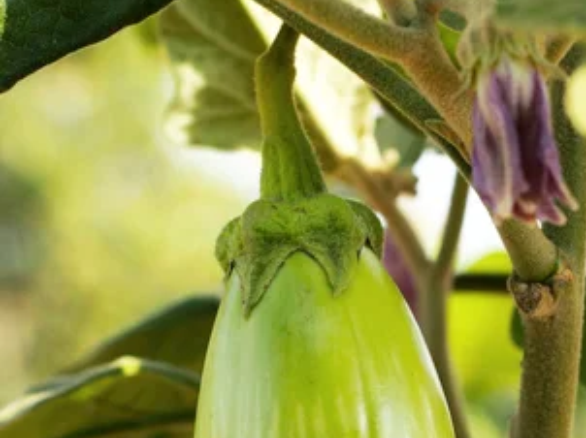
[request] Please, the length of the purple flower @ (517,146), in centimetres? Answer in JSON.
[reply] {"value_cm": 3.0}
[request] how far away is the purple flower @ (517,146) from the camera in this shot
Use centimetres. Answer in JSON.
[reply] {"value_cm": 40.0}
